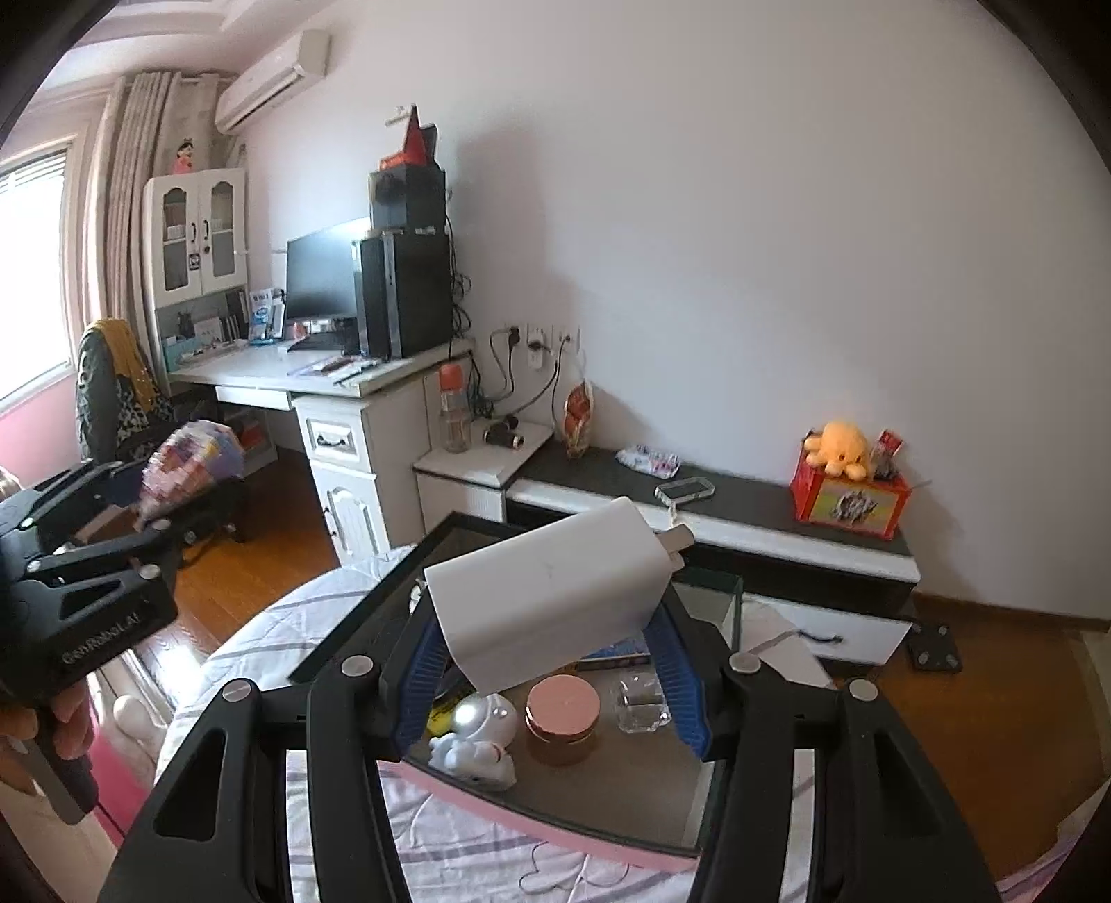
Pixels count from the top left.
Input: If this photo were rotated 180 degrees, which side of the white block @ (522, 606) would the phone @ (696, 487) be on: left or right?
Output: left
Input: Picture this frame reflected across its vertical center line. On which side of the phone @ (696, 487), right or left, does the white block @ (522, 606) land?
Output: right
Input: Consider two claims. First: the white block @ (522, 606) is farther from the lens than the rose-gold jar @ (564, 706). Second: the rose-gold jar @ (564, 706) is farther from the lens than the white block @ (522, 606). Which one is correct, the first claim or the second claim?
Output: the second claim
